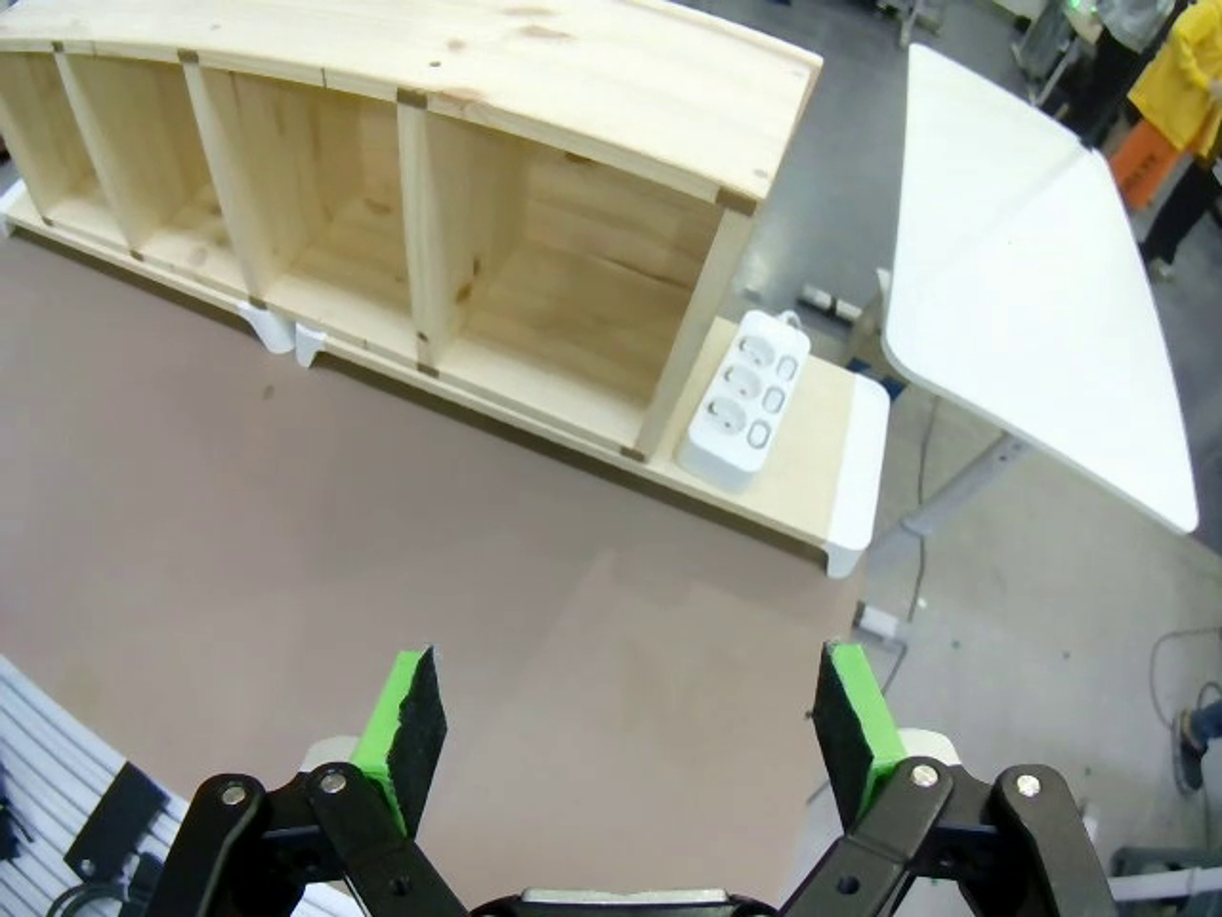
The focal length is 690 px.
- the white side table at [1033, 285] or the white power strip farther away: the white side table
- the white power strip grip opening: 68 millimeters
